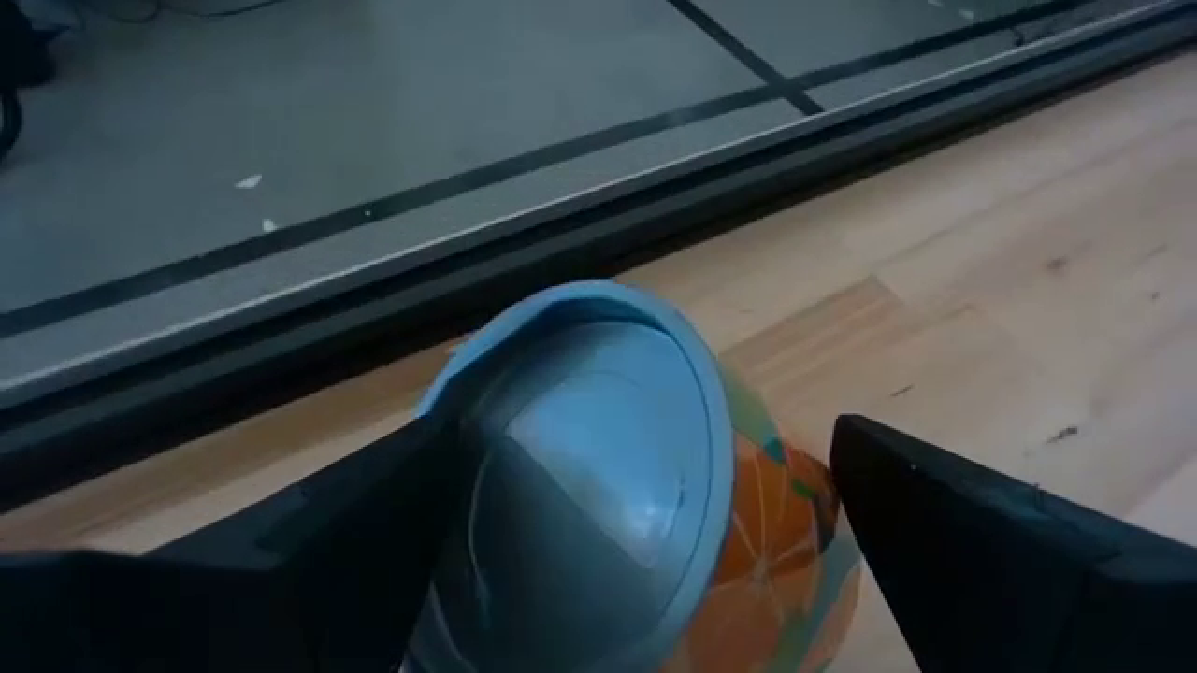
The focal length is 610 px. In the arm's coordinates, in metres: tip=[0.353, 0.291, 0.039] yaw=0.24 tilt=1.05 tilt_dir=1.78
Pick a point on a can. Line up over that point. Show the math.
Can: pixel (599, 488)
Where the gripper would land: (658, 447)
Offset right in the picture ≈ -0.012 m
Offset up in the picture ≈ -0.015 m
Picture right, in the arm's axes = (cos(yaw), sin(yaw)) = (cos(0.24), sin(0.24)) = (0.971, 0.238)
Picture up, in the arm's axes = (-sin(yaw), cos(yaw)) = (-0.238, 0.971)
Move = offset right · picture right + offset up · picture up = -0.012 · (0.971, 0.238) + (-0.015) · (-0.238, 0.971) = (-0.008, -0.017) m
New position = tip + move = (0.353, 0.291) + (-0.008, -0.017) = (0.345, 0.274) m
Length of the move = √((-0.008)² + (-0.017)²) = 0.019 m
Lined up before the move (within 0.02 m)? 0.019 < 0.02, so yes
